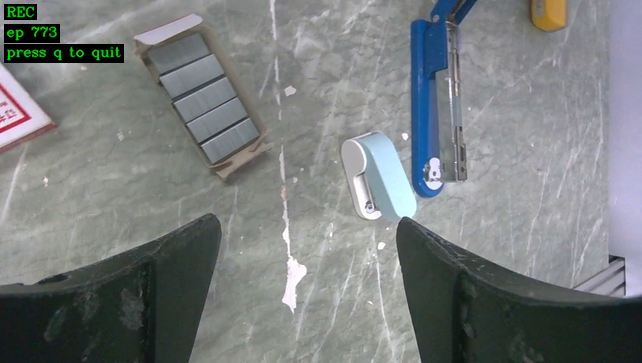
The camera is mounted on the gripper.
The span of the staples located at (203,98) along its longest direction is 8.4 cm.
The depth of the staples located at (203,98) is 18.5 cm.
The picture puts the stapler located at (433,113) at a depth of 28.2 cm.
